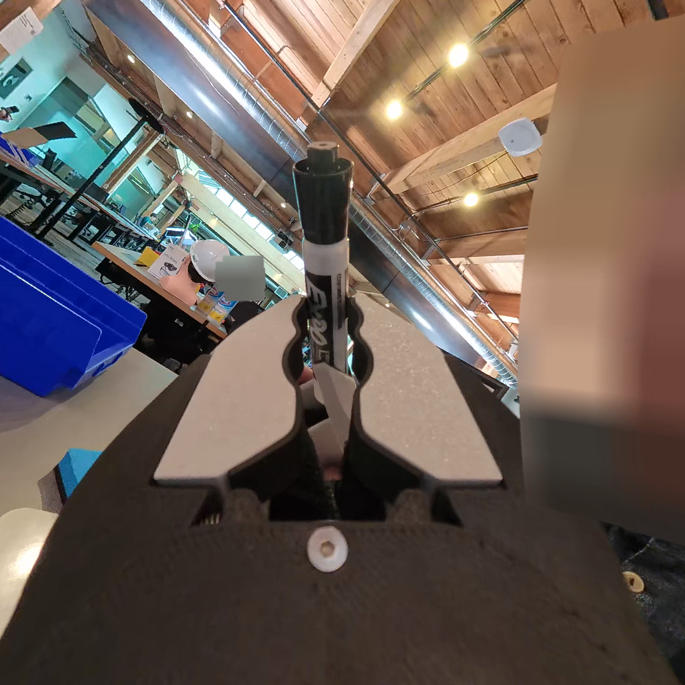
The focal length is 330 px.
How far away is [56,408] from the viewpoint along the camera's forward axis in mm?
359

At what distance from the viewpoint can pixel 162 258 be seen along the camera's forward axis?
180.6 centimetres

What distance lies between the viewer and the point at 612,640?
4.8 centimetres

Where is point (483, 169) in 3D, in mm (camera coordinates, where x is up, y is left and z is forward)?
(1760, -1417, 3244)

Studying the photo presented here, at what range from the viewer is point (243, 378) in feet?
0.277

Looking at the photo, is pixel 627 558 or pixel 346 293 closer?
pixel 346 293

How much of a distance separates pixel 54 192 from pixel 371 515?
4.581 meters

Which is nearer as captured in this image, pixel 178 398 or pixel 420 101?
pixel 178 398

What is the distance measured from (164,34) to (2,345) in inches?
191.90

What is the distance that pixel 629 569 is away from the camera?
0.236m

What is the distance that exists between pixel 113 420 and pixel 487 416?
0.481 metres

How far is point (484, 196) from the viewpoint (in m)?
3.574

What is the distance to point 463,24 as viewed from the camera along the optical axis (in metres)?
2.225

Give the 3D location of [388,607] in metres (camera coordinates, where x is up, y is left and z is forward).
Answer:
(-0.035, -0.006, 0.046)

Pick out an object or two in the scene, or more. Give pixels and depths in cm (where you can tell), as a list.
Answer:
- pale table (2, 441): 27.9 cm
- blue bin (23, 306): 32.8 cm
- small blue block (77, 471)
- white rounded board (2, 567): 20.6 cm
- black dry-erase marker (324, 273): 11.5 cm

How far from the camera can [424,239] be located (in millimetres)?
4762

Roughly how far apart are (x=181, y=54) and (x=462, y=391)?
16.642 feet

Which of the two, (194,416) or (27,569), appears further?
(27,569)
